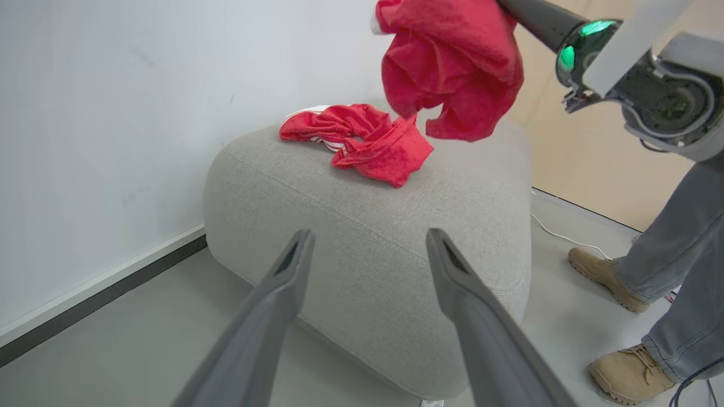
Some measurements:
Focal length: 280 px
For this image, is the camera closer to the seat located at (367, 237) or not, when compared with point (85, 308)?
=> yes
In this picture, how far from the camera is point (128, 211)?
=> 48.5 centimeters
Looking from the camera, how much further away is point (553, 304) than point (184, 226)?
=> 17.5 centimeters
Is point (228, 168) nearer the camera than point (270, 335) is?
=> no
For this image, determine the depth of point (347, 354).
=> 52.5 centimeters
